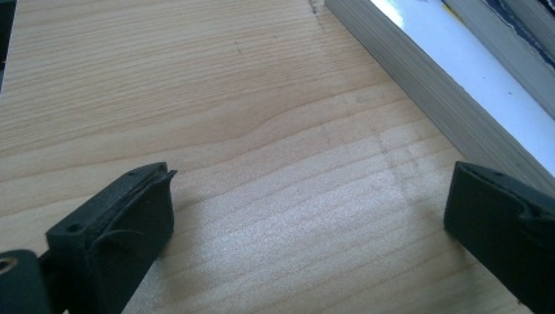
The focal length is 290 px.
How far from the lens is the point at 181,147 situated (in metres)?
0.112

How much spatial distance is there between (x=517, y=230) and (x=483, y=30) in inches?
3.10

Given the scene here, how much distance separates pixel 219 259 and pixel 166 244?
1.9cm

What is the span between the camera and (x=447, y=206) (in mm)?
96

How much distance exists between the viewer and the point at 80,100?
0.402ft

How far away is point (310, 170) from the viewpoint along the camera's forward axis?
0.107 metres

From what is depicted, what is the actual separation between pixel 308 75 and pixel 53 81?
115 millimetres

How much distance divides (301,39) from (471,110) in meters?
0.079

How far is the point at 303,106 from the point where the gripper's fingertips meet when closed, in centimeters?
2.9

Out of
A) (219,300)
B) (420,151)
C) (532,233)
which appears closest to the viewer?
(532,233)

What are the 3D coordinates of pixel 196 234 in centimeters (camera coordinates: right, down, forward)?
(-2.8, 2.7, 9.7)

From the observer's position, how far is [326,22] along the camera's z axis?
141mm

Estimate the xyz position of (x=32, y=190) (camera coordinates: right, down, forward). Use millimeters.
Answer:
(-92, 12, 105)

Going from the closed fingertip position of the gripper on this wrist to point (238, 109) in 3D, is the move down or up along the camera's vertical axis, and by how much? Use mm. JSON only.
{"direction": "up", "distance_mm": 28}

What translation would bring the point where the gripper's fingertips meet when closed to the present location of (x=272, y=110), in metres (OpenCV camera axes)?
(-0.012, -0.027, 0.005)

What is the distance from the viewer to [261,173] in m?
0.107

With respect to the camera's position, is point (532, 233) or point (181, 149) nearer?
point (532, 233)

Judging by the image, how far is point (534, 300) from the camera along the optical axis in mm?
62

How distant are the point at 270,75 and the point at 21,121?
0.107 m

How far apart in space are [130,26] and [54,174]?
0.266 ft

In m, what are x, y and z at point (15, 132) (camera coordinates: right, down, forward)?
(-0.108, -0.010, 0.116)

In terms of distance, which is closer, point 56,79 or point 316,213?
point 316,213

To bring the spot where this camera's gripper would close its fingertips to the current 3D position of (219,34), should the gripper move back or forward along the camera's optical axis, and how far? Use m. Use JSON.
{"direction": "forward", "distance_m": 0.025}

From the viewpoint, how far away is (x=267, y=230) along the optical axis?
97mm

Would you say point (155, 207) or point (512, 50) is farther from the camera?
point (512, 50)

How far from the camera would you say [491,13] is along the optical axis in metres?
0.102

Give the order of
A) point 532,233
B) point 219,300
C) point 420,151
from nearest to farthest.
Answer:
point 532,233, point 219,300, point 420,151
